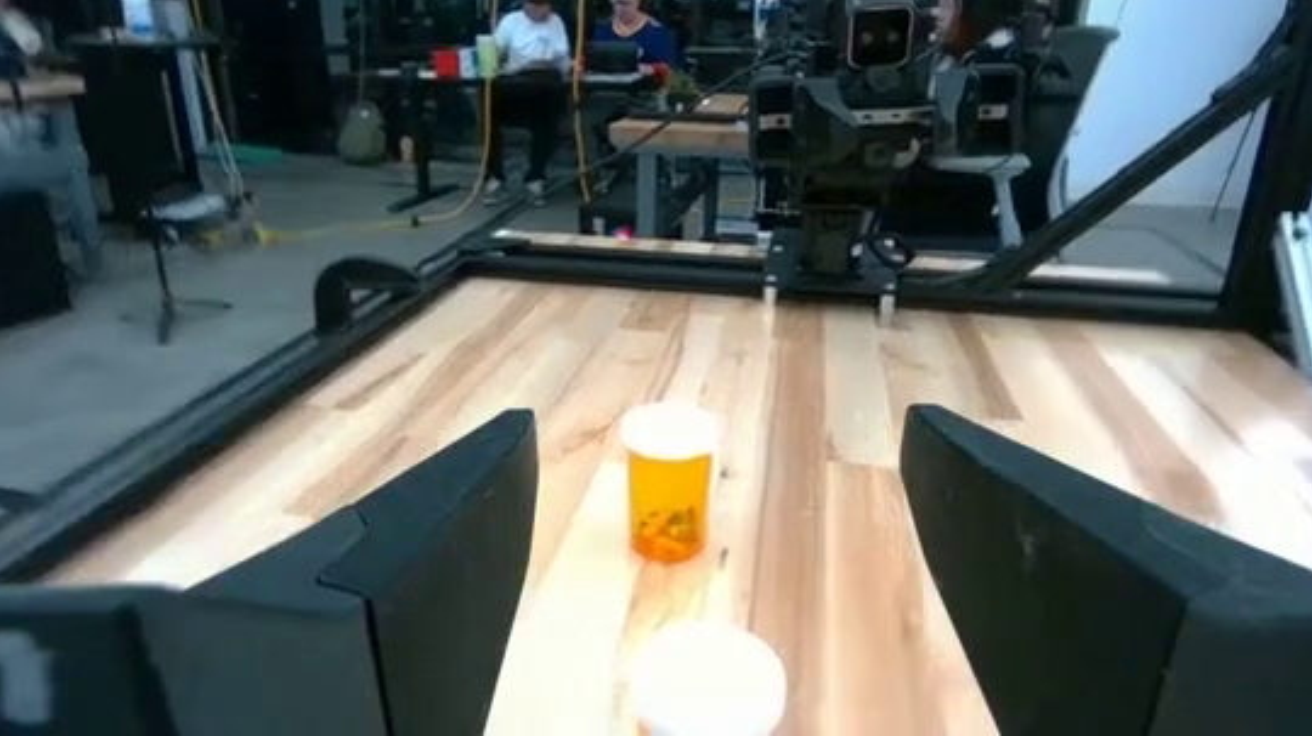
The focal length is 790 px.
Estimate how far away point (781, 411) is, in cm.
54.4
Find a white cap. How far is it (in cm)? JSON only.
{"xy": [708, 674], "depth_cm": 23.1}
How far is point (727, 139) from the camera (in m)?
1.694
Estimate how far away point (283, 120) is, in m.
4.377
